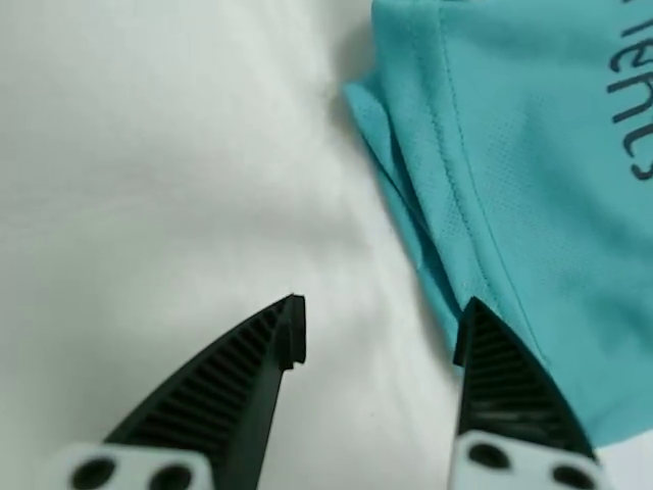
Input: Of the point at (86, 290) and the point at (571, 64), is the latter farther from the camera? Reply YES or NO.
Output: NO
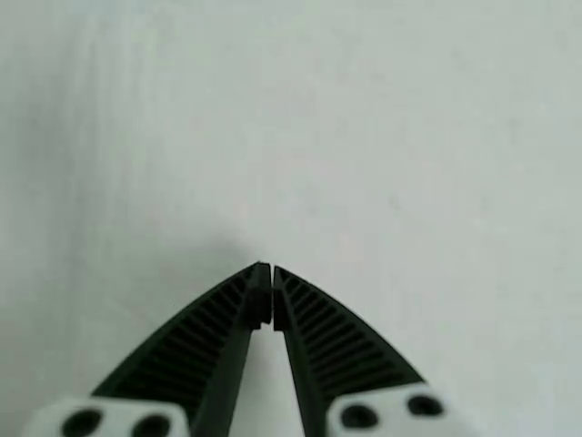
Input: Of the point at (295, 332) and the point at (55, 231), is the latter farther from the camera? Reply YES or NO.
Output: YES
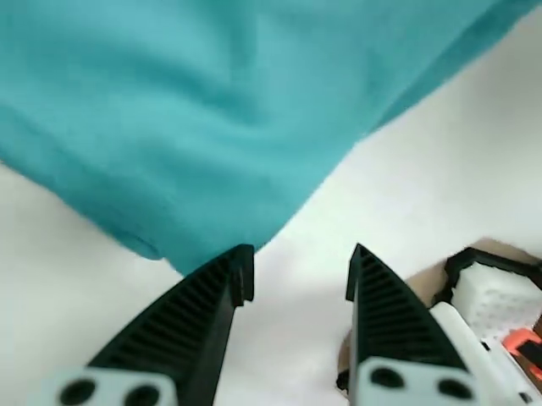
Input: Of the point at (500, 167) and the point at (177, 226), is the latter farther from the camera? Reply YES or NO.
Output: NO
